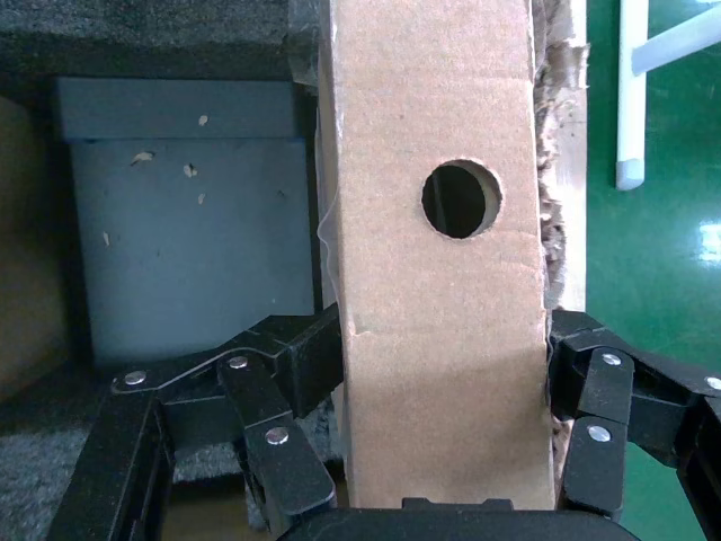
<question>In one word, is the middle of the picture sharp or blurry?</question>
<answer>Sharp</answer>
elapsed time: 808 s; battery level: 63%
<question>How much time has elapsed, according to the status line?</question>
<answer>The elapsed time is 808 s.</answer>
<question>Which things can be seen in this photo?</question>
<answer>The photo shows a cardboard box with a round hole, a dark grey-blue box, black gripper fingers, white tubes and a green floor.</answer>
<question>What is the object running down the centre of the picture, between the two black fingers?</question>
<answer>It is a brown cardboard box with a round hole in it.</answer>
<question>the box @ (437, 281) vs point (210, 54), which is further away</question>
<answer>Point (210, 54).</answer>
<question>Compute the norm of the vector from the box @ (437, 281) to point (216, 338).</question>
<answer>31.6 cm.</answer>
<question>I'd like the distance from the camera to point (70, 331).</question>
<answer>39.7 cm.</answer>
